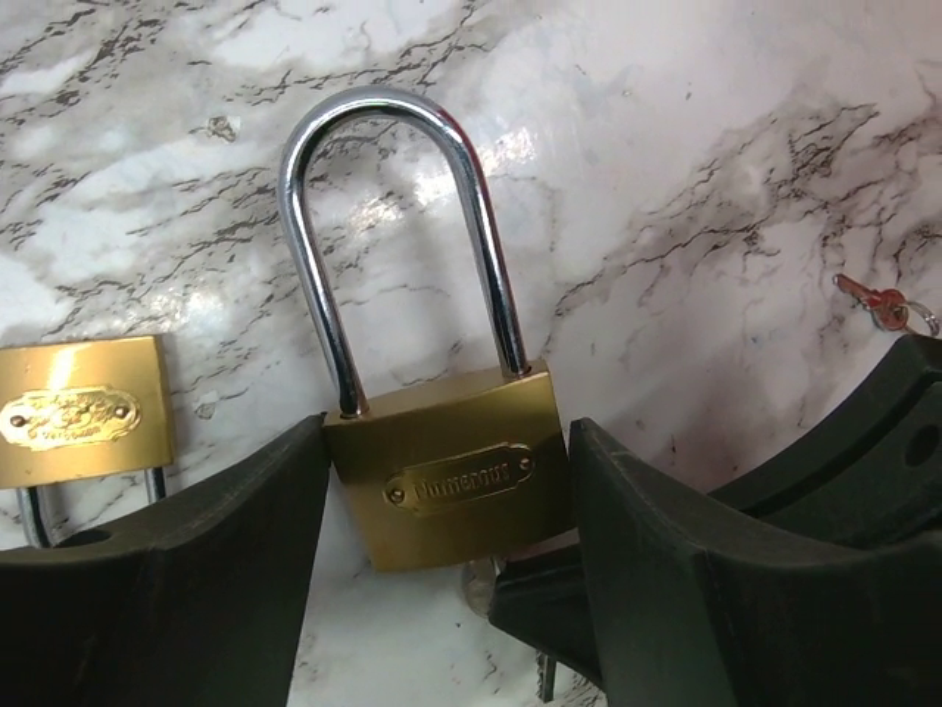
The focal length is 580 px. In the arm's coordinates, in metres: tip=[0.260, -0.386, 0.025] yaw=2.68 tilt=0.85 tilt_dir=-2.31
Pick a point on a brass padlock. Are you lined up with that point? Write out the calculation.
Brass padlock: pixel (452, 464)
Going straight down, the gripper lands at: (450, 433)
Gap right in the image ≈ -0.002 m
Gap up in the image ≈ -0.004 m
Image right, in the arm's axes = (cos(yaw), sin(yaw)) = (cos(2.68), sin(2.68)) = (-0.895, 0.445)
Image up, in the arm's axes = (-sin(yaw), cos(yaw)) = (-0.445, -0.895)
Move = gap right × image right + gap up × image up = -0.002 × (-0.895, 0.445) + (-0.004) × (-0.445, -0.895) = (0.004, 0.003) m
Goal = tip + move = (0.260, -0.386) + (0.004, 0.003) = (0.264, -0.383) m
Distance to move = √(0.004² + 0.003²) = 0.005 m
Lined up (within 0.02 m)? 0.005 < 0.02, so yes
